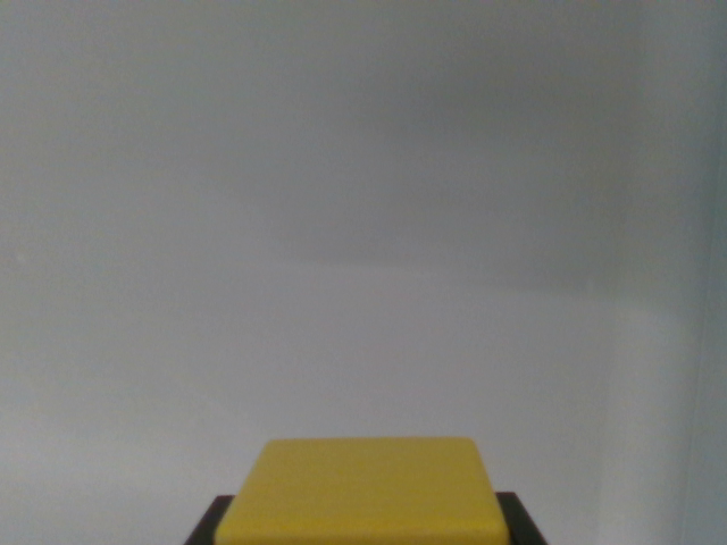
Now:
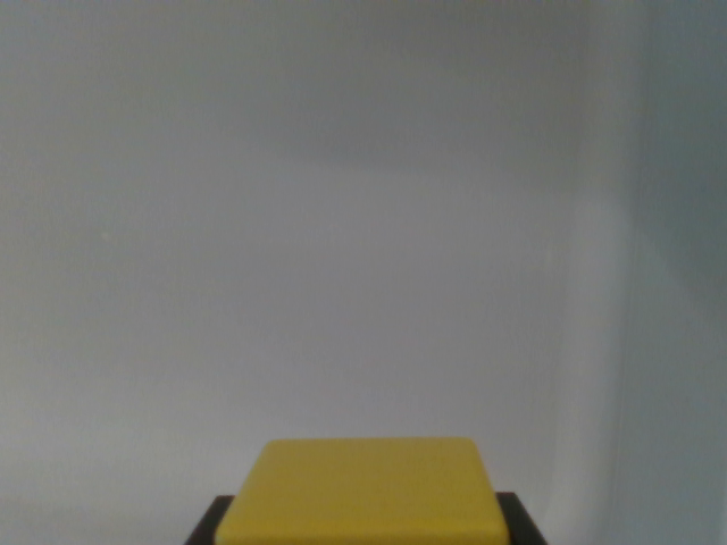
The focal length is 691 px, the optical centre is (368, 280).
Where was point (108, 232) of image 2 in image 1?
[22, 252]
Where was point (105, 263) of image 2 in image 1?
[19, 293]
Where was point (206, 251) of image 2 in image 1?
[148, 277]
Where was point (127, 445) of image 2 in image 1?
[51, 522]
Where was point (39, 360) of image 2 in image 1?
out of view
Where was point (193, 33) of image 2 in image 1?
out of view
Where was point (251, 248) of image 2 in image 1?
[206, 273]
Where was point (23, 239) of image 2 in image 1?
out of view
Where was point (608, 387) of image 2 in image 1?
[666, 455]
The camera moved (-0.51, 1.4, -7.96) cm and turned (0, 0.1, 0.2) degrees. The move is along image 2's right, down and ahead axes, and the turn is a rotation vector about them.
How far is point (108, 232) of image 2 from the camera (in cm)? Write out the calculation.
Match in image 1: (22, 252)
Lens distortion: small
With the camera's turn undone = (22, 252) rotated by (0, -0.1, -0.2) degrees = (20, 253)
Parallax in x = 20 - 108 = -88 px
Pixels from centre = 20 - 368 = -348 px
Depth = (focal length * move right - pixels from centre * move ahead) / parallax = (691 * (-0.51) - (-348) * (-7.96)) / (-88) = (-352.41 - 2770.08) / (-88) = -3122.49 / (-88) = 35.5 cm
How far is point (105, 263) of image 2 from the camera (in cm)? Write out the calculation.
Match in image 1: (19, 293)
Lens distortion: small
With the camera's turn undone = (19, 293) rotated by (0, -0.1, -0.2) degrees = (18, 294)
Parallax in x = 18 - 105 = -87 px
Pixels from centre = 18 - 368 = -350 px
Depth = (focal length * move right - pixels from centre * move ahead) / parallax = (691 * (-0.51) - (-350) * (-7.96)) / (-87) = (-352.41 - 2786) / (-87) = -3138.41 / (-87) = 36.1 cm
